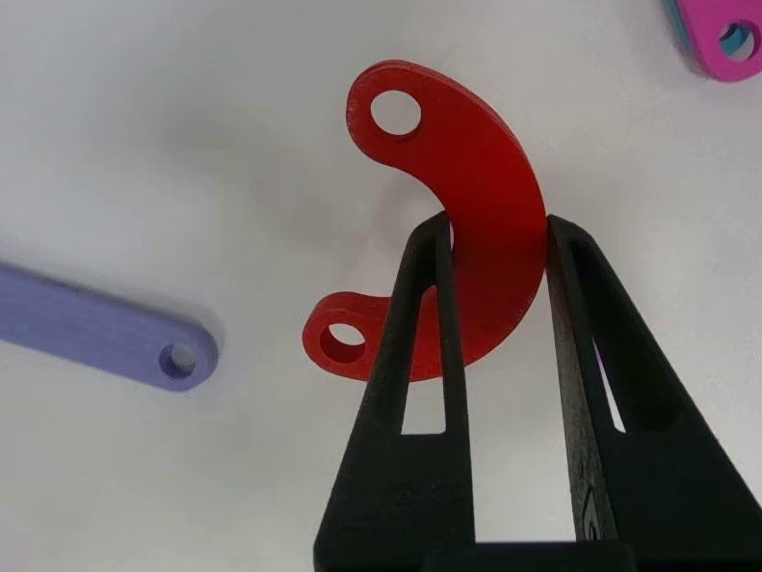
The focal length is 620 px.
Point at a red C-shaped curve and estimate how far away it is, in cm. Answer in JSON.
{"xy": [461, 151], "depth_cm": 12.2}
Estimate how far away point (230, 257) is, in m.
0.171
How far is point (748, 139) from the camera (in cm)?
15.9
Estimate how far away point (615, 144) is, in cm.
16.1
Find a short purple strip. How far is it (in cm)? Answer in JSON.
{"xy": [51, 318], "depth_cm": 16.8}
